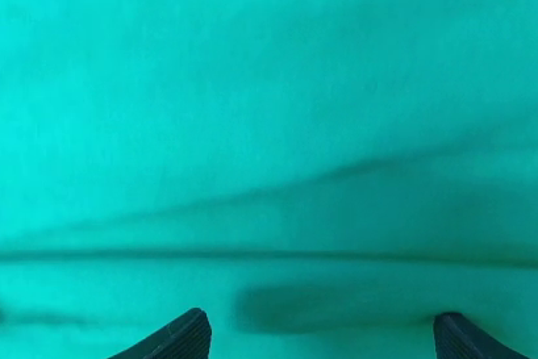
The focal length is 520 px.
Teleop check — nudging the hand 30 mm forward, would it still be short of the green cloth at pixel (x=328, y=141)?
Yes.
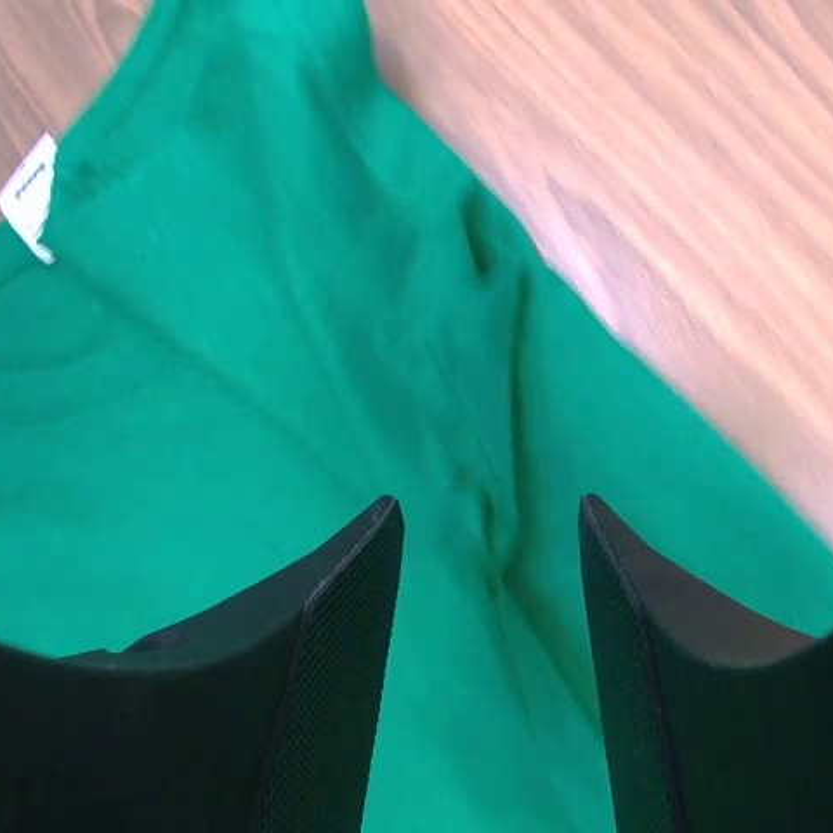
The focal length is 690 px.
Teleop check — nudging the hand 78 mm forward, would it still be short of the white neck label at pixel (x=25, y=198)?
Yes.
